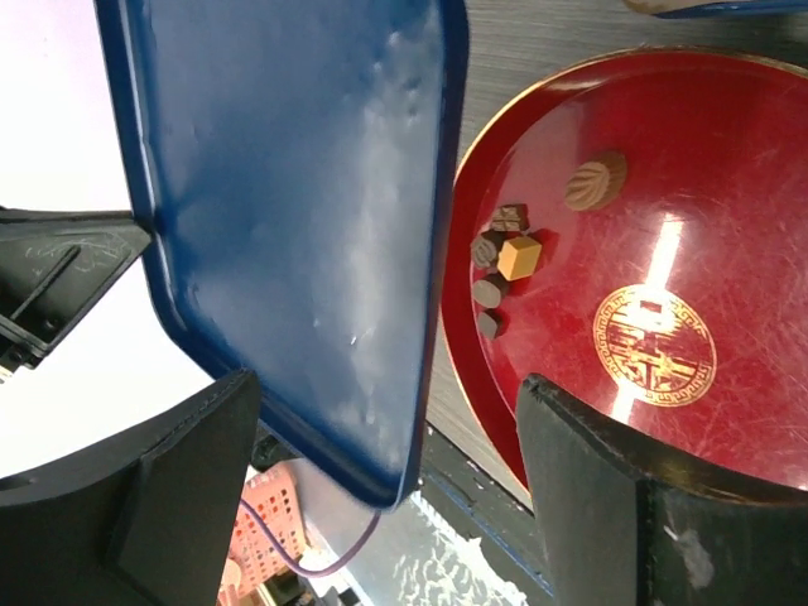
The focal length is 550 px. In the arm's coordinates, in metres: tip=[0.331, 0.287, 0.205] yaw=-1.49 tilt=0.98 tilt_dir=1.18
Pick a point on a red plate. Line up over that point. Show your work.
Red plate: pixel (722, 308)
Going straight down, the gripper lands at: (420, 360)
Offset right in the picture ~ 0.011 m
Offset up in the picture ~ -0.035 m (as if seen from straight overhead; perspective puts the point's pixel above the landing spot)
Picture right, in the arm's axes = (cos(yaw), sin(yaw)) = (cos(-1.49), sin(-1.49)) = (0.081, -0.997)
Picture up, in the arm's axes = (-sin(yaw), cos(yaw)) = (0.997, 0.081)
Move = offset right * picture right + offset up * picture up = 0.011 * (0.081, -0.997) + (-0.035) * (0.997, 0.081) = (-0.034, -0.014) m
Goal = tip + move = (0.331, 0.287) + (-0.034, -0.014) = (0.297, 0.273) m
Length of the move = sqrt((-0.034)**2 + (-0.014)**2) = 0.037 m
Lined up to begin with (within 0.02 m)? 0.037 >= 0.02, so no
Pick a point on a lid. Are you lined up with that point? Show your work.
Lid: pixel (288, 100)
Going straight down, the gripper lands at: (420, 360)
Offset right in the picture ~ -0.060 m
Offset up in the picture ~ 0.065 m
Picture right, in the arm's axes = (cos(yaw), sin(yaw)) = (cos(-1.49), sin(-1.49)) = (0.081, -0.997)
Picture up, in the arm's axes = (-sin(yaw), cos(yaw)) = (0.997, 0.081)
Move = offset right * picture right + offset up * picture up = -0.060 * (0.081, -0.997) + 0.065 * (0.997, 0.081) = (0.060, 0.065) m
Goal = tip + move = (0.331, 0.287) + (0.060, 0.065) = (0.391, 0.352) m
Length of the move = sqrt(0.060**2 + 0.065**2) = 0.088 m
Lined up (within 0.02 m)? 0.088 >= 0.02, so no
